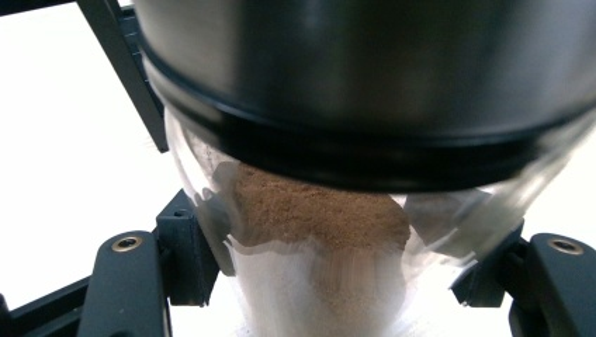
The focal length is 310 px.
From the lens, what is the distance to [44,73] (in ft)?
1.101

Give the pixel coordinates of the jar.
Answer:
(316, 218)

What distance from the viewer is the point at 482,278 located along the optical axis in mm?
78
